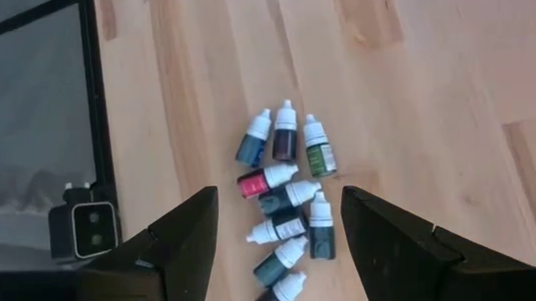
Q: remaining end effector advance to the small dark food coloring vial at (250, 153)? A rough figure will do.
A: Still 14 cm.
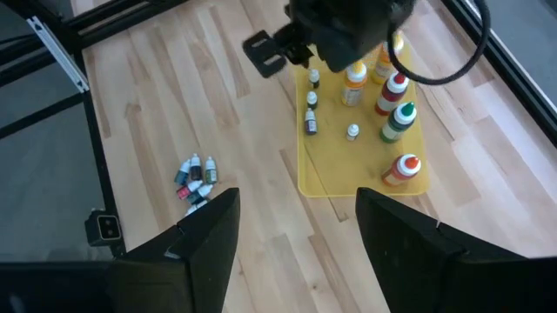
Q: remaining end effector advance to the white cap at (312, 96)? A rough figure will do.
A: Still 39 cm.
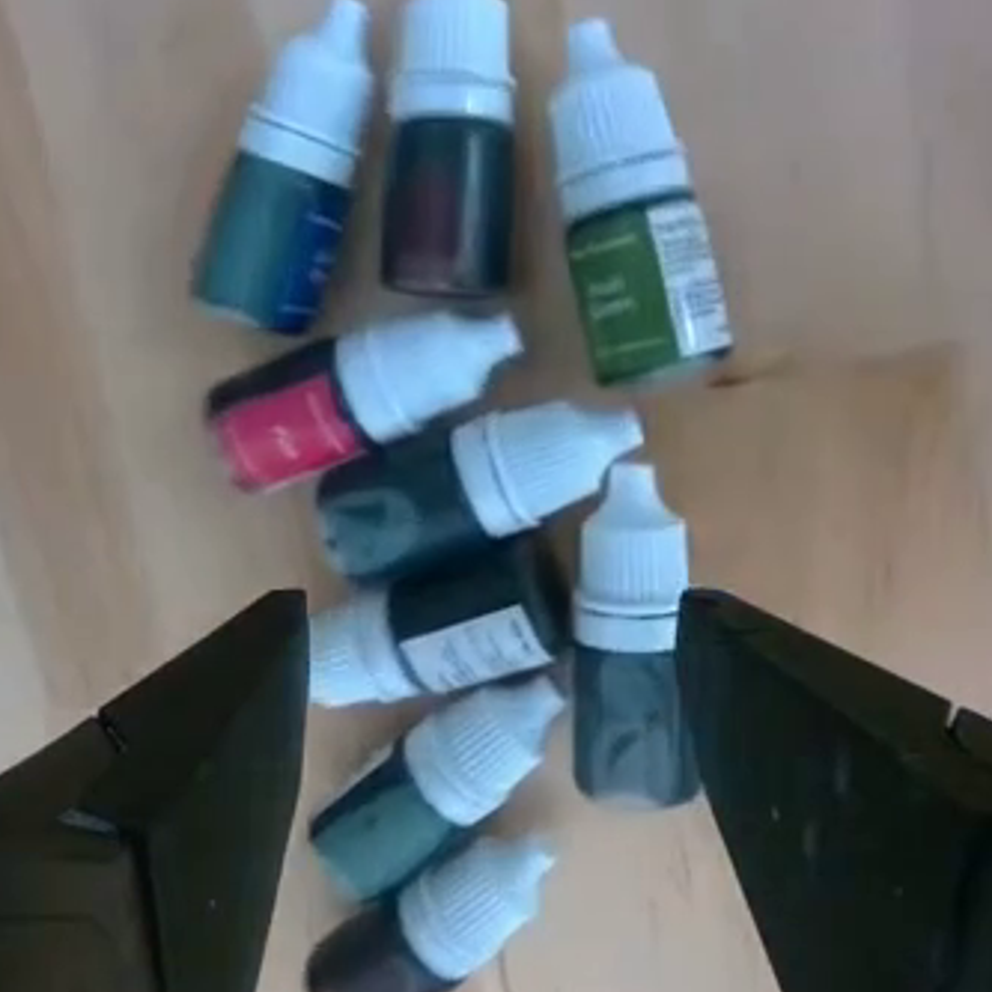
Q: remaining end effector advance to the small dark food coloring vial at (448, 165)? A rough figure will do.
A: Still 4 cm.
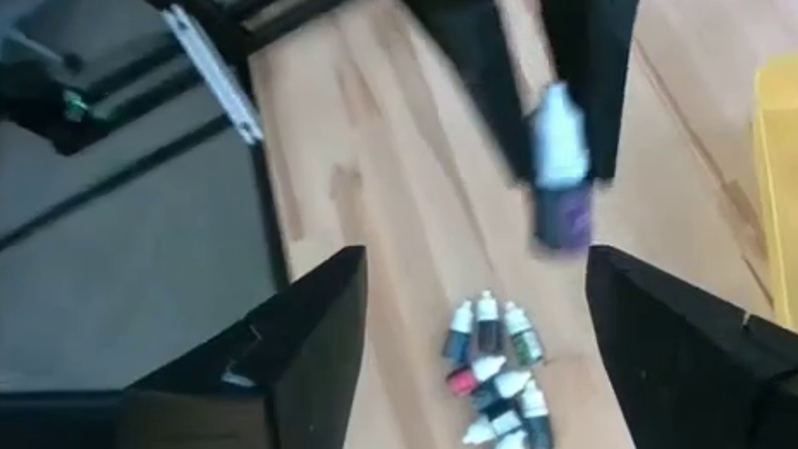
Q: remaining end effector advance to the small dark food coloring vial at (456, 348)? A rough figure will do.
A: Still 27 cm.
